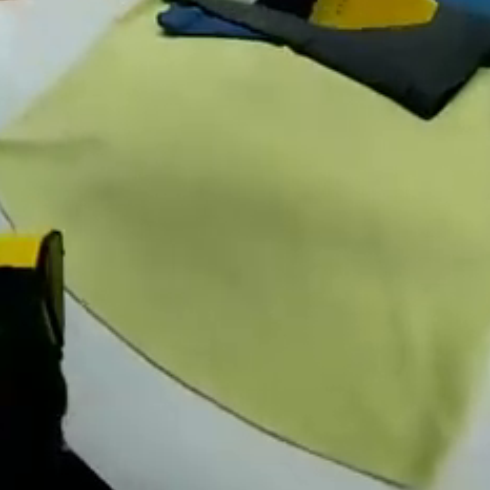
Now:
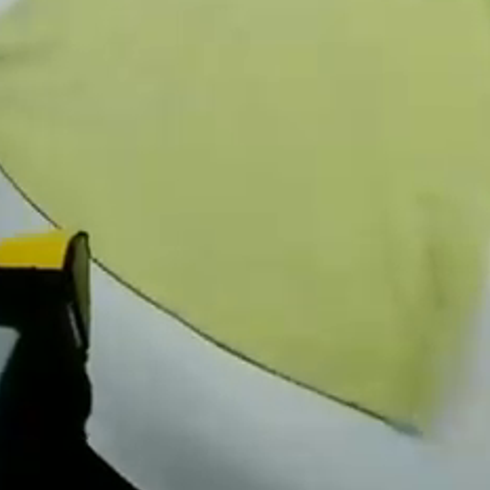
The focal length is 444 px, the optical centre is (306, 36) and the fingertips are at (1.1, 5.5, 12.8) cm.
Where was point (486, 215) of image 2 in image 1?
[487, 324]
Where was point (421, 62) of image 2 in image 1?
[435, 189]
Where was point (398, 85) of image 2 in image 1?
[414, 211]
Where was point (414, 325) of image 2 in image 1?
[420, 412]
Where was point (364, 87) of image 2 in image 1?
[384, 212]
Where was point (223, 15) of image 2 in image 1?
[252, 134]
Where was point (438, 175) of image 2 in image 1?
[447, 292]
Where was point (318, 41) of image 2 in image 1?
[342, 166]
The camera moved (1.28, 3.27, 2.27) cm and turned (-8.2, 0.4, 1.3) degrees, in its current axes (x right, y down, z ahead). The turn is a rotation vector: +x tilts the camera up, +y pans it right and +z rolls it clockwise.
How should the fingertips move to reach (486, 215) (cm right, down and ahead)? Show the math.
Same point in image 1: (487, 324)
Lens distortion: too large to triangulate
Depth by eye ≈ 13.6 cm
Right of the camera ≈ 6.3 cm
Down from the camera ≈ 6.2 cm
From the fingertips = (right, down, depth) - fingertips = (6.3, 6.2, 13.6) - (1.1, 5.5, 12.8) = (5.2, 0.7, 0.8) cm
Between the fingers? no
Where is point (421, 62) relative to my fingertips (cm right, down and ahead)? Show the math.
Same point in image 1: (435, 189)
Lens distortion: too large to triangulate
Depth by eye ≈ 18.7 cm
Right of the camera ≈ 5.0 cm
Down from the camera ≈ 1.1 cm
From the fingertips = (right, down, depth) - fingertips = (5.0, 1.1, 18.7) - (1.1, 5.5, 12.8) = (3.9, -4.4, 5.9) cm
Between the fingers? no
